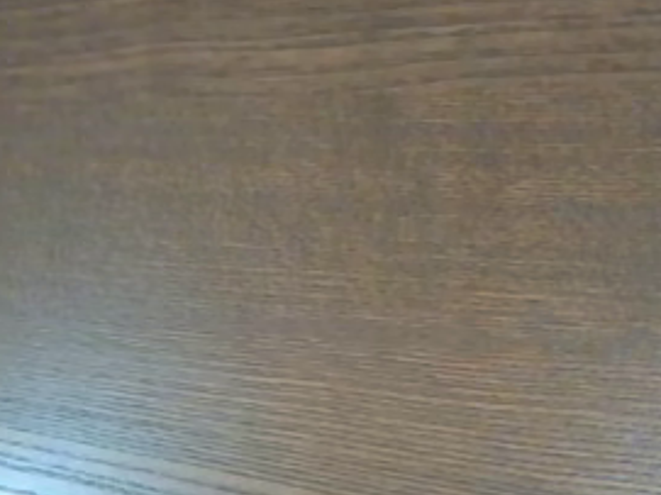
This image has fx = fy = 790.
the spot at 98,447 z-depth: 30.9 centimetres
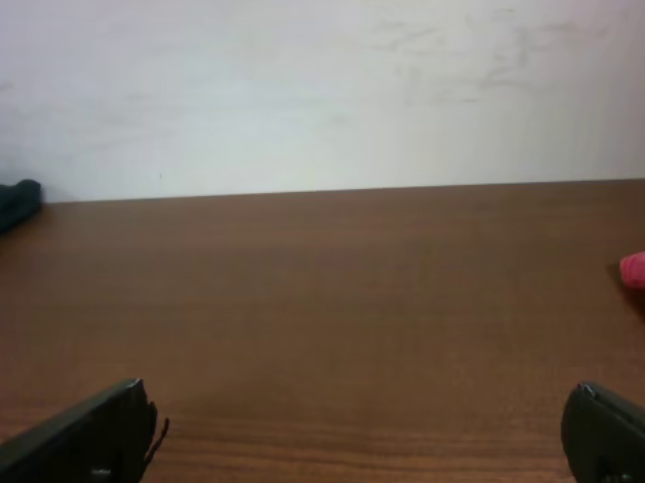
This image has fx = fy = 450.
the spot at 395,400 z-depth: 30.0 centimetres
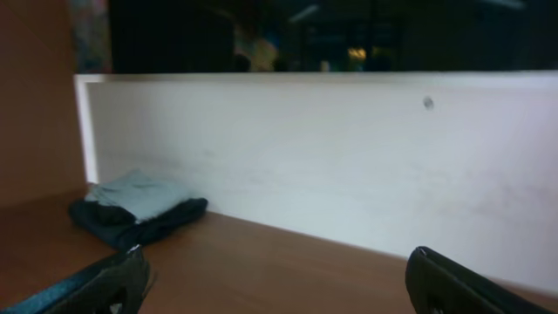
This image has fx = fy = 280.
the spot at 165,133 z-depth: 85.3 centimetres
